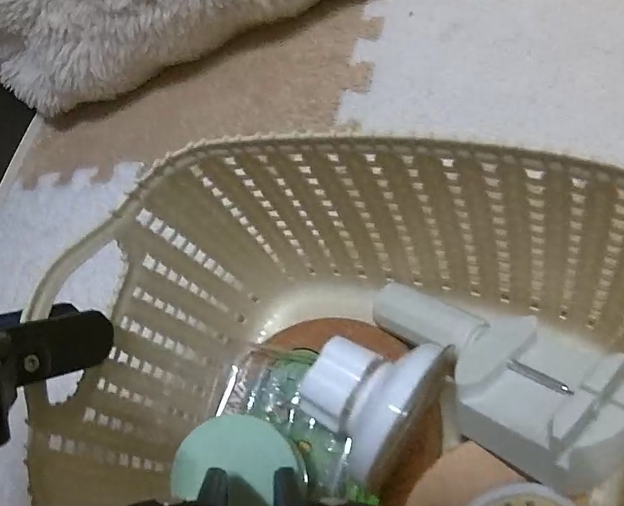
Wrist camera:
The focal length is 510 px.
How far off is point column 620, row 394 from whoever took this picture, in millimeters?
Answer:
approx. 130 mm
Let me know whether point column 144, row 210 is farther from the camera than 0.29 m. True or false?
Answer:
false
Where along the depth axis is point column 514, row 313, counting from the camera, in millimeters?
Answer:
approx. 190 mm
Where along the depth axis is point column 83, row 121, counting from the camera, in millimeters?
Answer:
approx. 387 mm
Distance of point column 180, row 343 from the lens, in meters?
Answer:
approx. 0.201 m
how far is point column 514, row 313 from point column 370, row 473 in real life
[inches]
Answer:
approx. 3.6 in
